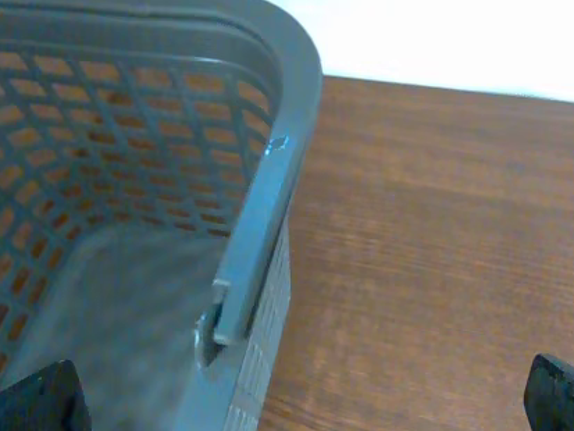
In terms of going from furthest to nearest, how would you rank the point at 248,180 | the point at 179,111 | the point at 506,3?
the point at 506,3 > the point at 248,180 > the point at 179,111

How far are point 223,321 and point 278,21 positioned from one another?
0.151m

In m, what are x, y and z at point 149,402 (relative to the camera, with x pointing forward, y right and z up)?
(0.380, -0.115, -0.157)

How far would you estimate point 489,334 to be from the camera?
40.3 centimetres

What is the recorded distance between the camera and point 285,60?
21.1cm

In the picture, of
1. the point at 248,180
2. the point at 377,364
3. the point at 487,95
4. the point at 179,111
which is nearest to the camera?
the point at 179,111

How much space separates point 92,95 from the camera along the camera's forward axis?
0.999 ft

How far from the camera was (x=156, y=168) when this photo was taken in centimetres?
36.1

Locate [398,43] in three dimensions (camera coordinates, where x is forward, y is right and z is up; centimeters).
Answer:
(52.6, 13.1, 20.1)

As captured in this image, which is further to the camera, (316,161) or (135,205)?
(316,161)

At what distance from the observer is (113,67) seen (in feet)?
0.957

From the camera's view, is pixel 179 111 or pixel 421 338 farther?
pixel 421 338

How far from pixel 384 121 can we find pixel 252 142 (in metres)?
0.291

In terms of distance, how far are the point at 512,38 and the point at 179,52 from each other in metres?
0.389

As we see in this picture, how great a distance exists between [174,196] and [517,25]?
15.44 inches

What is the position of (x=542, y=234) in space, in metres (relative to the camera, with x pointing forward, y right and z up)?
(0.442, 0.259, -0.019)

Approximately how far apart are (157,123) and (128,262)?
0.186 m

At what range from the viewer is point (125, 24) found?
0.825ft

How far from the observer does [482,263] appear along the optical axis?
43.7 centimetres

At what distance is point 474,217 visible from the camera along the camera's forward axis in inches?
18.19

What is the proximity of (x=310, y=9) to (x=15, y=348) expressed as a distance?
0.460 m

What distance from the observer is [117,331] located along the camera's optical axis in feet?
1.358
